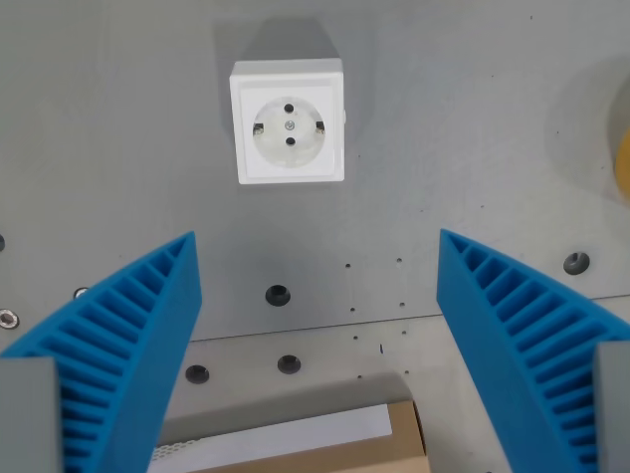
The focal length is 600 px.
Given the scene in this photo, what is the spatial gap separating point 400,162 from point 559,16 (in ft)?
0.407

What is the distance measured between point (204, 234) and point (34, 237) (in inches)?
4.48

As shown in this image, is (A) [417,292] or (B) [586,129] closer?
(B) [586,129]

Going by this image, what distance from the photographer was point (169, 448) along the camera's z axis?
0.479m

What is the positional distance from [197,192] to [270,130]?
80 mm

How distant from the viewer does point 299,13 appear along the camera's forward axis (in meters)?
0.353

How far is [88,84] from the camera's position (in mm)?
368

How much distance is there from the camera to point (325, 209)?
405 mm

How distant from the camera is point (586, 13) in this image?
1.165 feet

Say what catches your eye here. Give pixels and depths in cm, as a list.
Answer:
- white socket (289,121): 34.6 cm
- grey table (473,147): 38.8 cm
- cardboard box (322,451): 44.4 cm

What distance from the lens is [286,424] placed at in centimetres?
47.1

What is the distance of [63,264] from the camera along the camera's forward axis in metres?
0.420

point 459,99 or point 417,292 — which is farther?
point 417,292

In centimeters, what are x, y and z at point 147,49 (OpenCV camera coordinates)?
(-9.9, -11.1, 36.0)

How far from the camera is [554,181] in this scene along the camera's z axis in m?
0.399

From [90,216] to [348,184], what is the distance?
0.174 meters

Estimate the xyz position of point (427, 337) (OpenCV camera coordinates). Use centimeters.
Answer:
(8.4, 7.5, 45.0)

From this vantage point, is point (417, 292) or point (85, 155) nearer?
point (85, 155)
